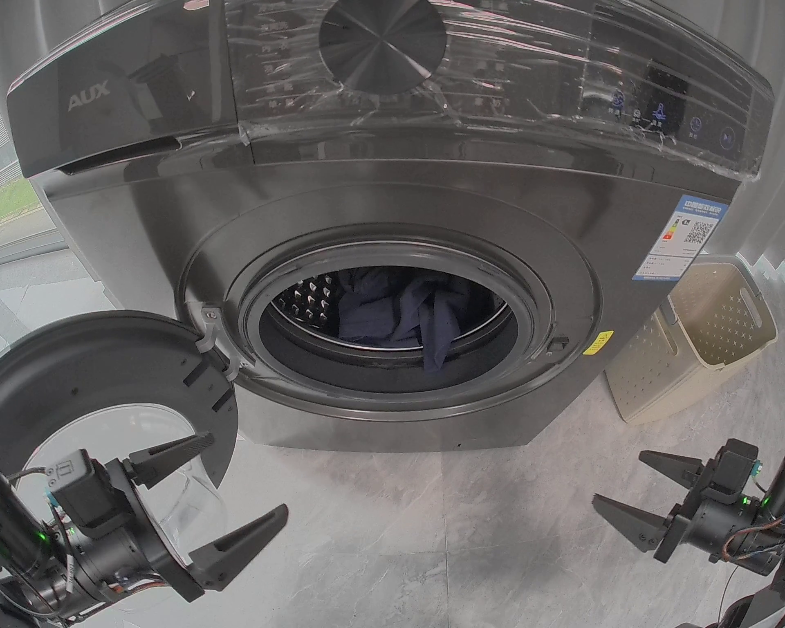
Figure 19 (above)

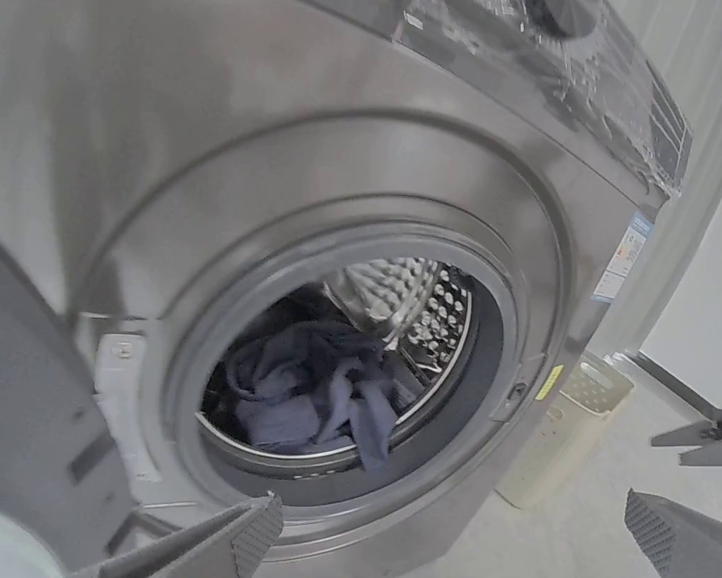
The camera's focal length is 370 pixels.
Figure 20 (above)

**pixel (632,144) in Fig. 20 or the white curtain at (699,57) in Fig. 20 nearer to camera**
pixel (632,144) in Fig. 20

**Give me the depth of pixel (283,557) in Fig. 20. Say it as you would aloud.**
three hundred fifty-nine millimetres

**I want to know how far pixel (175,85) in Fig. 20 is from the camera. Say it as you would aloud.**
one hundred thirty-nine millimetres

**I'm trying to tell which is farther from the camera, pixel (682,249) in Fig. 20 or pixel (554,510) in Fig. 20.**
pixel (682,249) in Fig. 20

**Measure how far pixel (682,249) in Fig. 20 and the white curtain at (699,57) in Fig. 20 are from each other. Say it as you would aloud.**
one thousand one hundred fifty-one millimetres

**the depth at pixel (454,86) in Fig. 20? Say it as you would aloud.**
one hundred seventy-seven millimetres

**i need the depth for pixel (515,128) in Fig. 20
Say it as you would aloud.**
two hundred two millimetres

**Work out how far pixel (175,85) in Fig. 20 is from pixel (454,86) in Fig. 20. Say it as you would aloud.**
one hundred thirty-four millimetres

